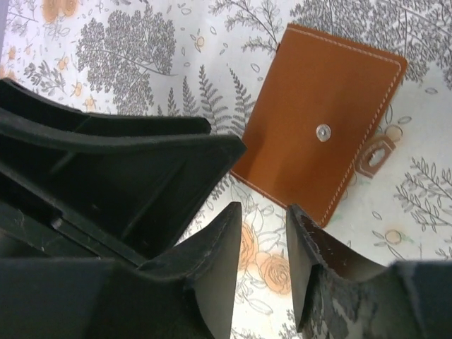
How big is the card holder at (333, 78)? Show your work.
True size: about 10.2 cm
Edges: (279, 204), (349, 41)
Size in pixels = sqrt((349 - 279)^2 + (204 - 41)^2) = 177 px
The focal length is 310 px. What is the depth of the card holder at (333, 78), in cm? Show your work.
Depth = focal length * true size / size in pixels = 310 * 10.2 / 177 = 17.9 cm
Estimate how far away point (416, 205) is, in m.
0.166
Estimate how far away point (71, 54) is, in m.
0.339
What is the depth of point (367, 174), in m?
0.179
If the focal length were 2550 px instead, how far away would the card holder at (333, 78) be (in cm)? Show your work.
Depth = focal length * true size / size in pixels = 2550 * 10.2 / 177 = 146.9 cm
